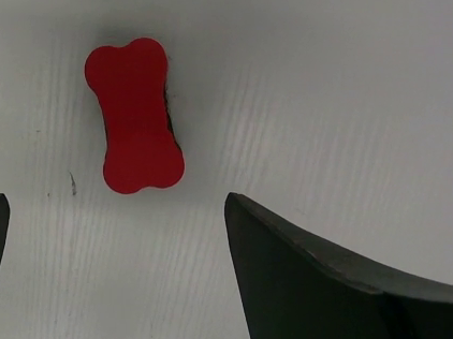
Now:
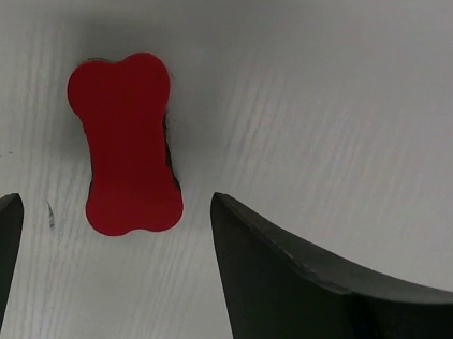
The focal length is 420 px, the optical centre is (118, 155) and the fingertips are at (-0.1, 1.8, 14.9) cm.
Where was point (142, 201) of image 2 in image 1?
[149, 161]
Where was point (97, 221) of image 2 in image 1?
[112, 181]
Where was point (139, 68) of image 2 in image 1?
[141, 50]
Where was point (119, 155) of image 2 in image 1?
[129, 121]
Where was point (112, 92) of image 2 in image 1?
[120, 70]
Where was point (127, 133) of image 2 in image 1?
[134, 103]
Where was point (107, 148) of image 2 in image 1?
[119, 116]
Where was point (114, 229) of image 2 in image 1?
[127, 187]
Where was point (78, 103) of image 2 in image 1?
[93, 81]
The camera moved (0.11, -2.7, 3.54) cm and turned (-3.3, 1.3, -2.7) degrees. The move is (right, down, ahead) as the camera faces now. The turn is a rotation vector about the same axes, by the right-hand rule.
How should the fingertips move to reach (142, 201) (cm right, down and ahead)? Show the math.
In image 1: (149, 161)
Lens distortion: small
With the camera's turn undone = (149, 161) rotated by (3.3, -1.3, 2.7) degrees = (140, 138)
Parallax in y = 138 - 201 = -63 px
Pixels from centre = 138 - 155 = -17 px
Depth = (focal length * move down - pixels from centre * move ahead) / parallax = (420 * (-2.7) - (-17) * 3.54) / (-63) = (-1134 - (-60.18)) / (-63) = -1073.82 / (-63) = 17.0 cm
Right of the camera = (x - centre x) * depth / focal length = (142 - 118) * 17.0 / 420 = 1.0 cm
Down from the camera = (y - centre y) * depth / focal length = (201 - 155) * 17.0 / 420 = 1.9 cm
From the fingertips = (right, down, depth) - fingertips = (1.0, 1.9, 17.0) - (-0.1, 1.8, 14.9) = (1.1, 0.1, 2.1) cm
Is that point where the fingertips would close? maybe
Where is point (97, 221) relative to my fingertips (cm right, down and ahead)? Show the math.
In image 1: (112, 181)
Lens distortion: small
With the camera's turn undone = (112, 181) rotated by (3.3, -1.3, 2.7) degrees = (102, 156)
Parallax in y = 156 - 221 = -65 px
Pixels from centre = 156 - 155 = 1 px
Depth = (focal length * move down - pixels from centre * move ahead) / parallax = (420 * (-2.7) - 1 * 3.54) / (-65) = (-1134 - 3.54) / (-65) = -1137.54 / (-65) = 17.5 cm
Right of the camera = (x - centre x) * depth / focal length = (97 - 118) * 17.5 / 420 = -0.9 cm
Down from the camera = (y - centre y) * depth / focal length = (221 - 155) * 17.5 / 420 = 2.8 cm
From the fingertips = (right, down, depth) - fingertips = (-0.9, 2.8, 17.5) - (-0.1, 1.8, 14.9) = (-0.8, 1.0, 2.6) cm
Is that point where the fingertips would close? no
